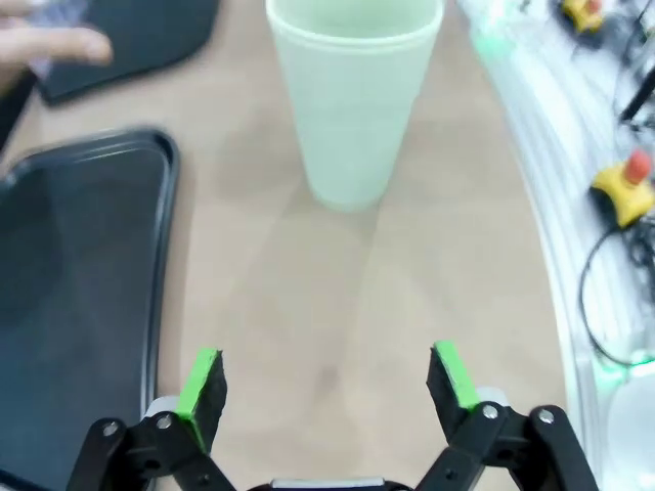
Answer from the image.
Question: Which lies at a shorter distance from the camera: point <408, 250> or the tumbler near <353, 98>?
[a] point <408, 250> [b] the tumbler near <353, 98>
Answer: b

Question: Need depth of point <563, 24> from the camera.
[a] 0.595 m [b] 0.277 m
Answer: a

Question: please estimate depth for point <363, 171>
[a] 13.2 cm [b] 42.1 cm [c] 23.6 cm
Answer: c

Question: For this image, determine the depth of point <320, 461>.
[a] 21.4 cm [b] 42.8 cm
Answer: a

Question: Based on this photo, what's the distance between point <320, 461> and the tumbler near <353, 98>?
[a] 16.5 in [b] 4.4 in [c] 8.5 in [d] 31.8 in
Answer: c

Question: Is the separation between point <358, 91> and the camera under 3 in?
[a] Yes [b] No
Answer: b

